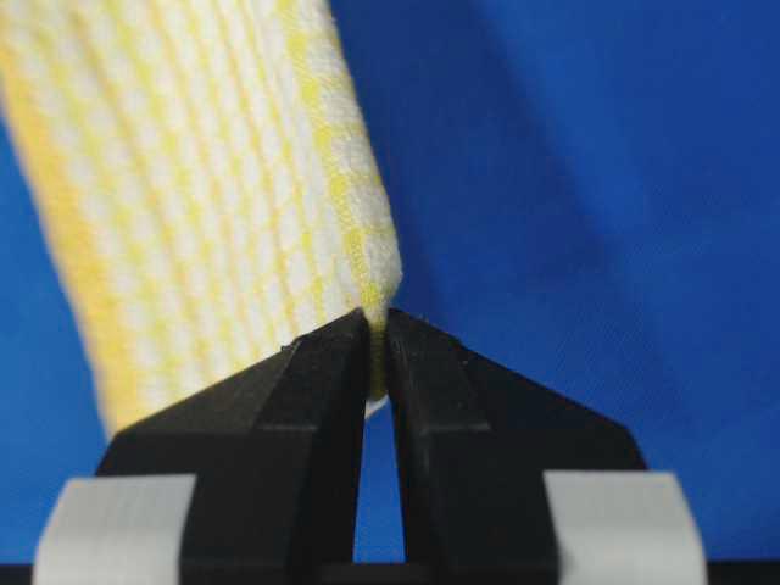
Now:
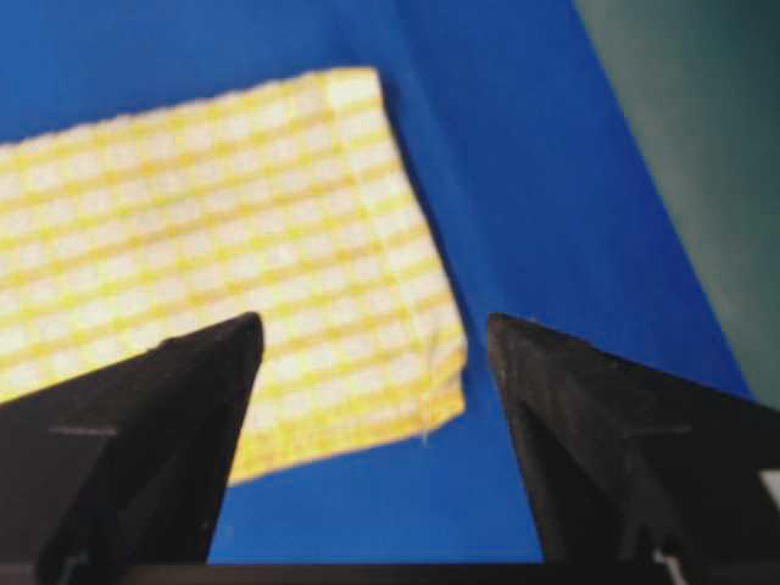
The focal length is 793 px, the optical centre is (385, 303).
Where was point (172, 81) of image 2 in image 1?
out of view
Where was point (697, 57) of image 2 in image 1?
out of view
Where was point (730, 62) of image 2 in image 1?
out of view
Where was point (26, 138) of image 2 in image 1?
out of view
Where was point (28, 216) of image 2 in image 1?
out of view
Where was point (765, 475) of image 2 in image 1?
on the gripper
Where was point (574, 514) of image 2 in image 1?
on the gripper
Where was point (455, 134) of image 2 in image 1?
out of view
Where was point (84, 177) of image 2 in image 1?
out of view
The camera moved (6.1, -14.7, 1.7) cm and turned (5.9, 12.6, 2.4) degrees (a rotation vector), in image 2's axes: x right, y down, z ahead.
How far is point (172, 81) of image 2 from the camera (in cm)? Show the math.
Same point in image 1: out of view, so can't triangulate
Depth by eye ≈ 30.4 cm
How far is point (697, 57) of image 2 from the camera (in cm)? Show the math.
Same point in image 1: out of view, so can't triangulate
Depth by eye ≈ 33.1 cm
